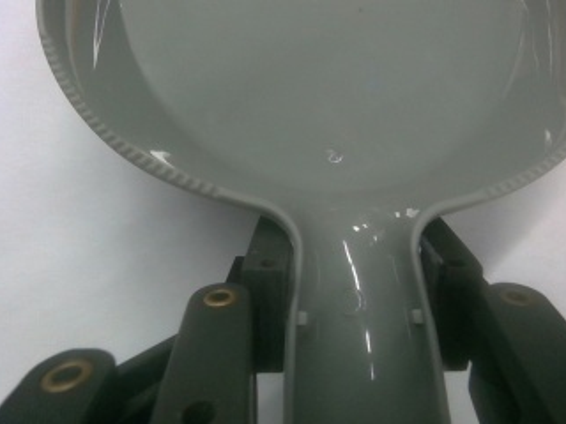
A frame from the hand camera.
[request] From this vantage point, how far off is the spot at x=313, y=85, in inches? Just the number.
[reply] 6.3
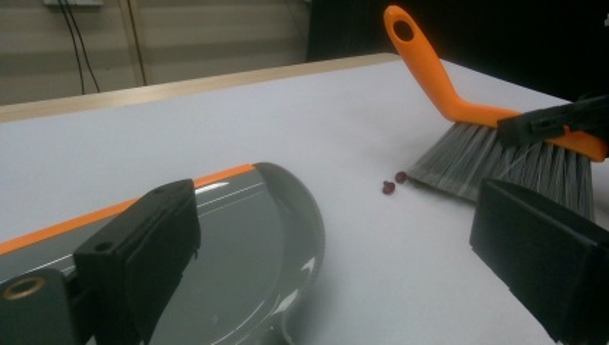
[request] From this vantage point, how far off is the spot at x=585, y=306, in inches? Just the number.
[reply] 2.4
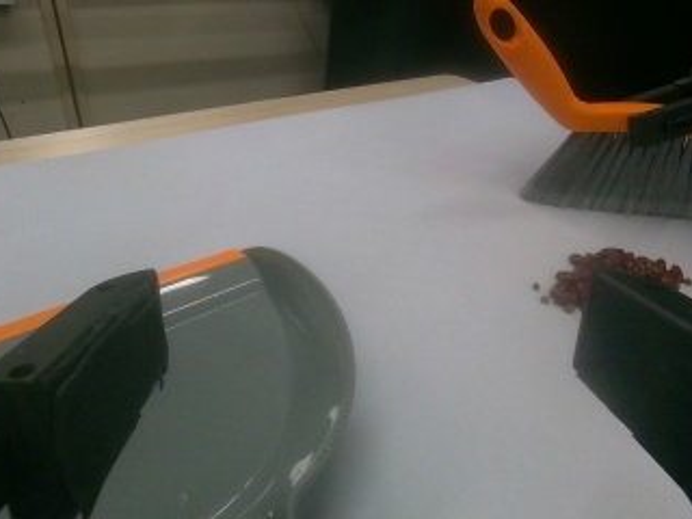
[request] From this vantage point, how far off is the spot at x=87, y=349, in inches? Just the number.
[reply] 2.5
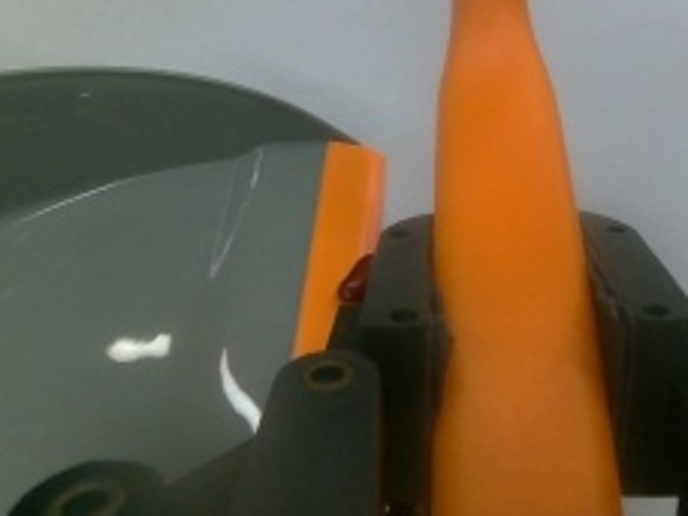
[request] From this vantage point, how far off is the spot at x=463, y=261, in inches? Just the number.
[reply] 3.6
